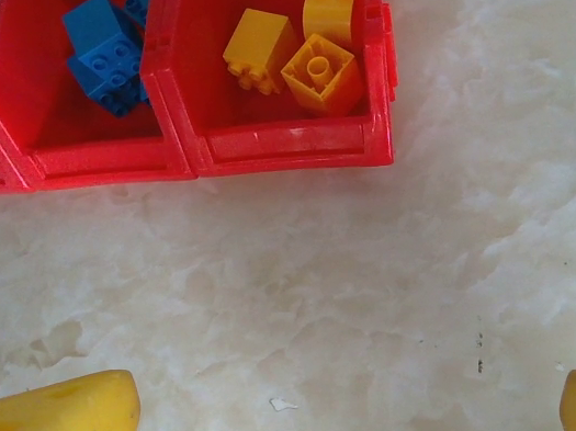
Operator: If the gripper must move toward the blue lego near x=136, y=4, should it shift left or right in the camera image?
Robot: left
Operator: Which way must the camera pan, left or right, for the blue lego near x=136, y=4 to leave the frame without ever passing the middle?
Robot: right
